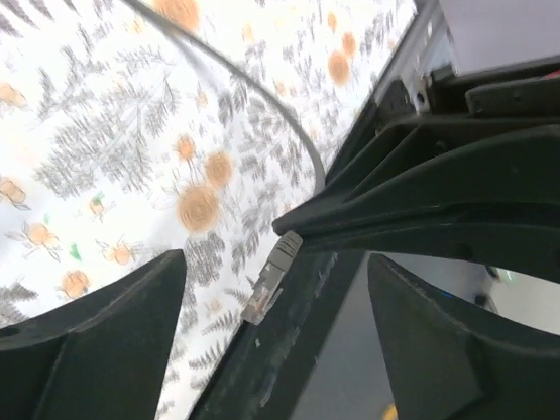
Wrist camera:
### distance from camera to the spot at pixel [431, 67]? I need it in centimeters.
It's roughly 65 centimeters from the lens.

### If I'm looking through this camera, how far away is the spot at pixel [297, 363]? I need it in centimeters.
Somewhere near 45 centimeters.

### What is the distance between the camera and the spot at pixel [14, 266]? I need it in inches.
Estimated at 10 inches.

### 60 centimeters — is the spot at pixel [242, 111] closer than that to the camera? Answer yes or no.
yes

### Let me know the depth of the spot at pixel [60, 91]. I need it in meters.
The camera is 0.28 meters from the spot at pixel [60, 91].

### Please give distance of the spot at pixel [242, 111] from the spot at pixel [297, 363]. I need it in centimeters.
About 28 centimeters apart.

